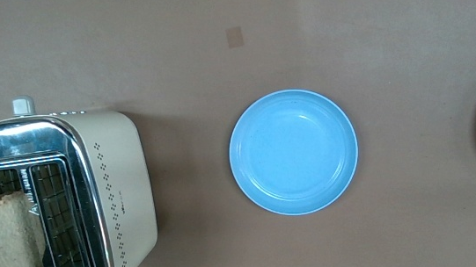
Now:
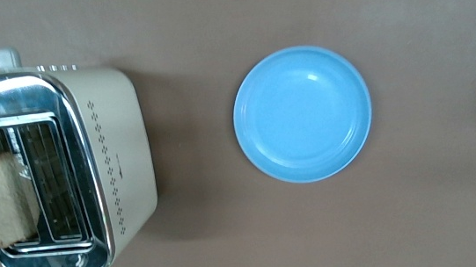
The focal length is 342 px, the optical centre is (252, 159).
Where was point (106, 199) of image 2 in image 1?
[109, 234]
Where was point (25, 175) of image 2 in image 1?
[34, 211]
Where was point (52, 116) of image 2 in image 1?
[61, 156]
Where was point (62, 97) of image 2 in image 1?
[72, 139]
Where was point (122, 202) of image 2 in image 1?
[124, 236]
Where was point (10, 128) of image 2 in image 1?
[23, 169]
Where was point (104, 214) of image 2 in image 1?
[106, 248]
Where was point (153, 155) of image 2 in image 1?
[154, 191]
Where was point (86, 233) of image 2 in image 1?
[89, 266]
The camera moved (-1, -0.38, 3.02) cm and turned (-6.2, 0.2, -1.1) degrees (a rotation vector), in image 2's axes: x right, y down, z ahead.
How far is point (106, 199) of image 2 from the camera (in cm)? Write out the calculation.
In image 1: (109, 234)
Lens distortion: small
Corrected for the turn = (109, 234) rotated by (6.2, -0.2, 1.1) degrees = (109, 193)
Parallax in y = 193 - 199 = -6 px, too small to triangulate
Estimated depth ≈ 39.5 cm
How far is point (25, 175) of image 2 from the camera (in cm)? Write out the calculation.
In image 1: (34, 211)
Lens distortion: small
Corrected for the turn = (34, 211) rotated by (6.2, -0.2, 1.1) degrees = (34, 170)
Parallax in x = 34 - 25 = 9 px, too small to triangulate
Estimated depth ≈ 37.9 cm
